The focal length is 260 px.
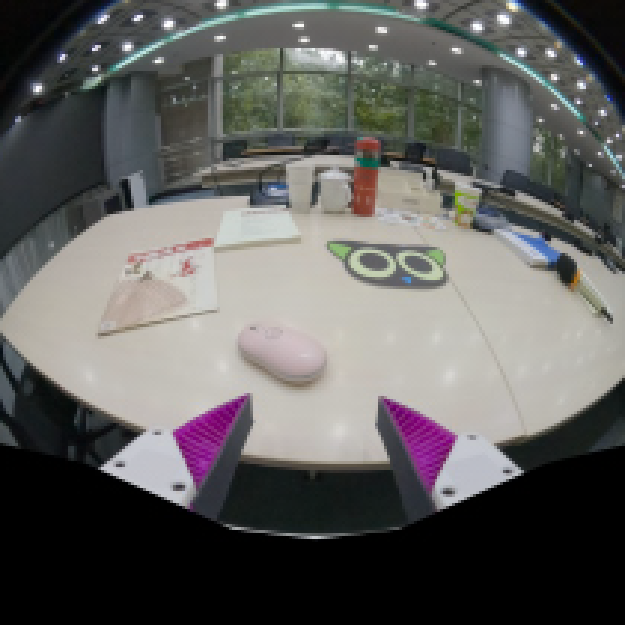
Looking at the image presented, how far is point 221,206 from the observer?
0.762 m

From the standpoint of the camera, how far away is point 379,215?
686 millimetres

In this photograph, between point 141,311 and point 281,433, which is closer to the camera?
point 281,433

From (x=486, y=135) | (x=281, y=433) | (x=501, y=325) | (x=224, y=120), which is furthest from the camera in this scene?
(x=224, y=120)

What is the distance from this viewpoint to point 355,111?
3.925 metres

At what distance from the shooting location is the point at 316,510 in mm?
719

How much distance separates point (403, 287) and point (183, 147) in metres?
5.672

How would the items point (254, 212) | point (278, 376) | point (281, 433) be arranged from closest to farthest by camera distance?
point (281, 433), point (278, 376), point (254, 212)

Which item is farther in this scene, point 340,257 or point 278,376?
point 340,257

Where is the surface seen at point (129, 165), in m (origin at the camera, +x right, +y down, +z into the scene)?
(-3.247, -2.542, 3.111)

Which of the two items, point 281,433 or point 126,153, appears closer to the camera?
point 281,433

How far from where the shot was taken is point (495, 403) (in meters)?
0.225

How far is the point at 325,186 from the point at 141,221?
0.632 meters

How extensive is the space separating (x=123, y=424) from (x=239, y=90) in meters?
5.714

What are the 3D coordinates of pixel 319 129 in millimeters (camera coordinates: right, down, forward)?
(134, -3566, 4172)

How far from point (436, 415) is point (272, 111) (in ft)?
18.066

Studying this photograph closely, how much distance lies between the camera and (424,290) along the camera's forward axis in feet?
1.301

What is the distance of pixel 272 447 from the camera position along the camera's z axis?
8.01 inches

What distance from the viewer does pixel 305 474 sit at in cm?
83.9

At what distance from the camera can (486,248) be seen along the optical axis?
1.843ft

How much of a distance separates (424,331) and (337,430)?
179mm

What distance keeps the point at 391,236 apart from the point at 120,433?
1.424m

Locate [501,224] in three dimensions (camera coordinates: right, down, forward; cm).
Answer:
(63.4, -28.8, 66.2)
